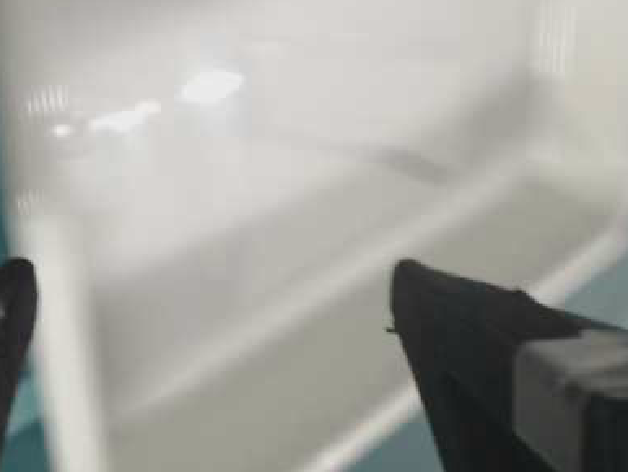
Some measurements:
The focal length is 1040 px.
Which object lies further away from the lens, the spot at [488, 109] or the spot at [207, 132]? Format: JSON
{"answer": "spot at [488, 109]"}
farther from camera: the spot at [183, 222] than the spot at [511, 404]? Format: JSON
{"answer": true}
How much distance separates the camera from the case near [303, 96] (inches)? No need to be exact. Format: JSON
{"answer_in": 11}
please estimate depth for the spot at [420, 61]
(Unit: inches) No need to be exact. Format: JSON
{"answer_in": 13}
